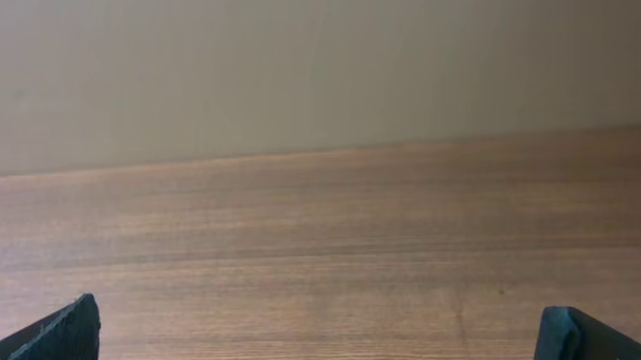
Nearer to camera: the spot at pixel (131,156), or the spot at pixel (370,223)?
spot at pixel (370,223)
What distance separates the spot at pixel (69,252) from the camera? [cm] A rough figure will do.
48
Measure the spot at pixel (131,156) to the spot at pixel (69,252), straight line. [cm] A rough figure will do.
21
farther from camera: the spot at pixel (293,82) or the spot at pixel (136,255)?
spot at pixel (293,82)
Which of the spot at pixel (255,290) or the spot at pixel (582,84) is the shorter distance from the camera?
spot at pixel (255,290)
